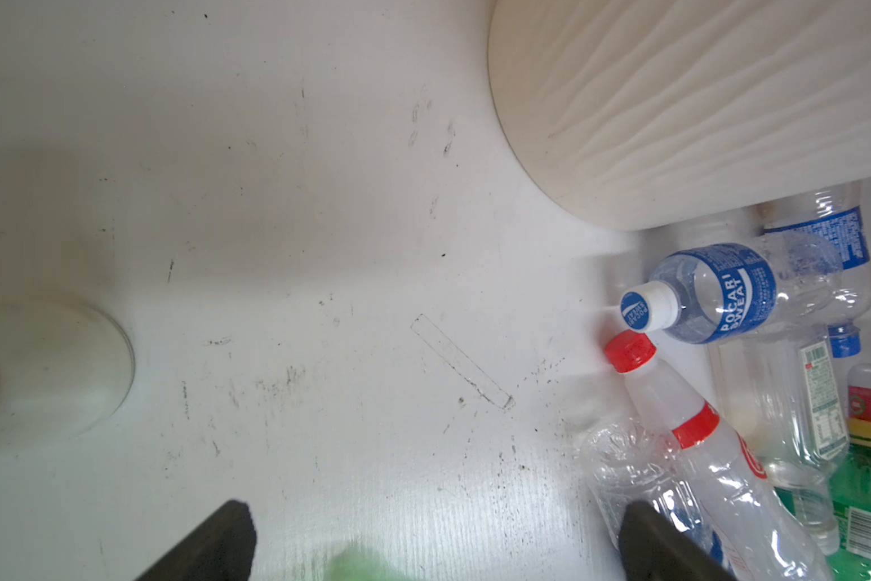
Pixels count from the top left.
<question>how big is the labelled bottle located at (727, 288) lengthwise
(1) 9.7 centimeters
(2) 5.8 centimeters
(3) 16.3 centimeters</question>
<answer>(3) 16.3 centimeters</answer>
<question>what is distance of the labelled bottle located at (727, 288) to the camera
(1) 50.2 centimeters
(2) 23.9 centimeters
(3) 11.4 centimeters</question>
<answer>(2) 23.9 centimeters</answer>
